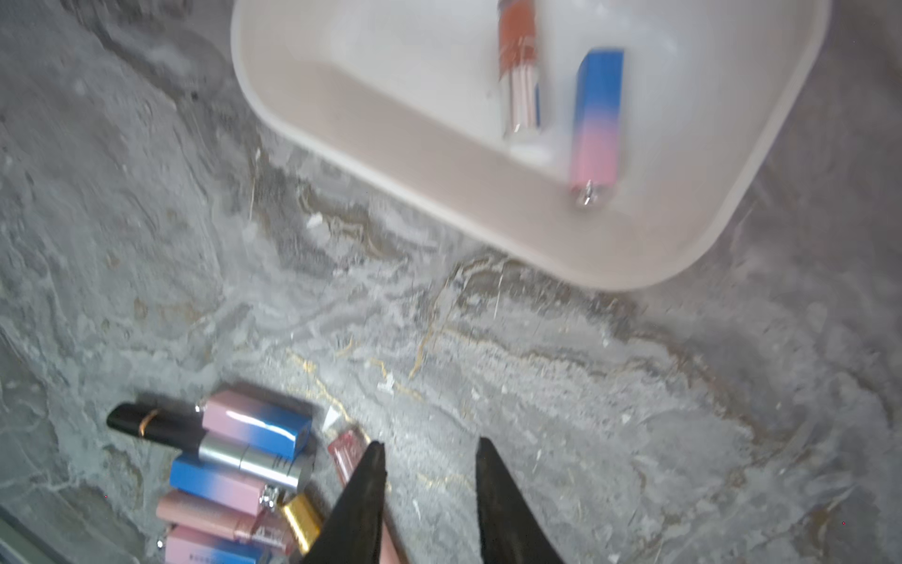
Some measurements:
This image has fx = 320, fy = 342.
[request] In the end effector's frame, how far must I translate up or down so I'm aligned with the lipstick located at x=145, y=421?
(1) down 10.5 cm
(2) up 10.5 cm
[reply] 1
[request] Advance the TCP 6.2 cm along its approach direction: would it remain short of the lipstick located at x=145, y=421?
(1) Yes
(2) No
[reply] 1
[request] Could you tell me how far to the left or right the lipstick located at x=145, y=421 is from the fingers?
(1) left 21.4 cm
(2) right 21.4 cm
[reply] 1
